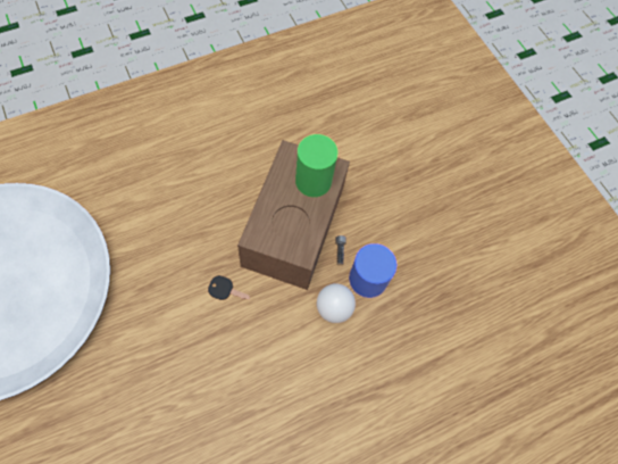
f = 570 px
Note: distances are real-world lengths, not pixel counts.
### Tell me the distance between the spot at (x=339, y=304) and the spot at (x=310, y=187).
12.0 cm

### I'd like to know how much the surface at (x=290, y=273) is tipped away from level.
90 deg

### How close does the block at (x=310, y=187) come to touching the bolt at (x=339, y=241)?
1.0 cm

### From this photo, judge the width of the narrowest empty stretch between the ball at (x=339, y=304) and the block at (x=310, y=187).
1.4 cm

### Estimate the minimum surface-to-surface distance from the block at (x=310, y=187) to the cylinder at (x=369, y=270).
3.7 cm

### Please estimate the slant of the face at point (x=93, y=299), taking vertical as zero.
55 deg

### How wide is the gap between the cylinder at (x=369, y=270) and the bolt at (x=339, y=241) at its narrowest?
0.9 cm

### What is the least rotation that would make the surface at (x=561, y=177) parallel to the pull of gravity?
90 deg

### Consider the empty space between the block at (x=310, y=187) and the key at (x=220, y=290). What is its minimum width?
1.8 cm

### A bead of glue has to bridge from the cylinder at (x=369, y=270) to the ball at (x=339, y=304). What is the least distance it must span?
1.0 cm

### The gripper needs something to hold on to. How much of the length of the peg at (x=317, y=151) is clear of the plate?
6.0 cm

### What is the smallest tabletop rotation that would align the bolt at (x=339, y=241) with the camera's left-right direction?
87 deg

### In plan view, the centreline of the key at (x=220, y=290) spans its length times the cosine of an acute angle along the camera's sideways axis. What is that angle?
20 deg

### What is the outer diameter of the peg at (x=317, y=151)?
3.9 cm

